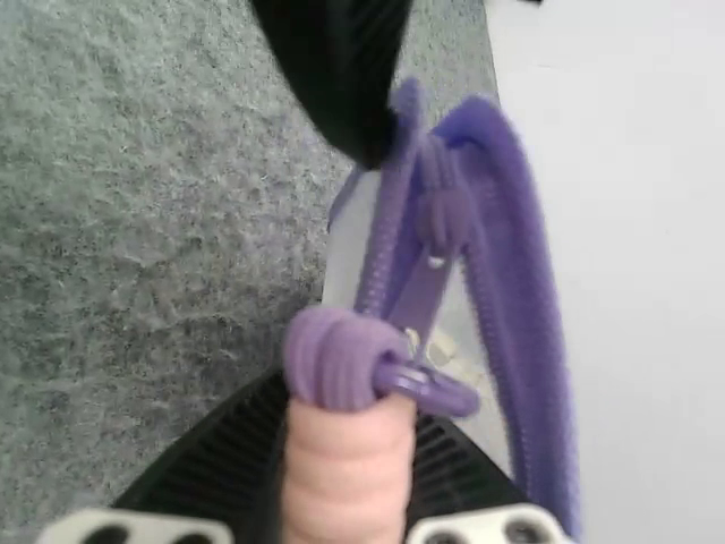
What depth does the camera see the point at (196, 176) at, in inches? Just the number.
9.8
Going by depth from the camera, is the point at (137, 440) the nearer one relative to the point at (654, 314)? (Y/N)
Y.
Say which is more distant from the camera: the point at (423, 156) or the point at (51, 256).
point at (51, 256)
